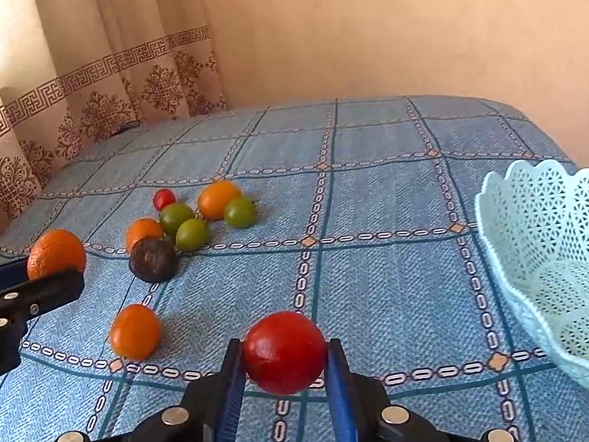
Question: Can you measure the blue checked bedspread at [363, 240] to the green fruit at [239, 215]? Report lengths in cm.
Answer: 11.8cm

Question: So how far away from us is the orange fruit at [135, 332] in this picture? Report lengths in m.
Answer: 0.230m

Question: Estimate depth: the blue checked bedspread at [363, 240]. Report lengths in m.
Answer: 0.296m

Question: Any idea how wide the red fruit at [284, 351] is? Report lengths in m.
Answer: 0.028m

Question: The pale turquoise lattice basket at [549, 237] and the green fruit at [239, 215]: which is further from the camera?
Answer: the green fruit

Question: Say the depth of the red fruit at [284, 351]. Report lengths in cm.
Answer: 10.9cm

